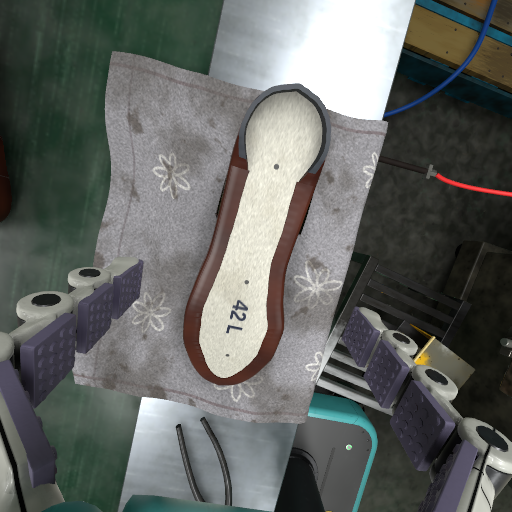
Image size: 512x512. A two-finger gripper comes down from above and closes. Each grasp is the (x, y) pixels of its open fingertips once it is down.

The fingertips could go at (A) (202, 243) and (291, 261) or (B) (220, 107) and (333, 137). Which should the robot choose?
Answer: A

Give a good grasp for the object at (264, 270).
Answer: [[194, 268], [286, 281]]

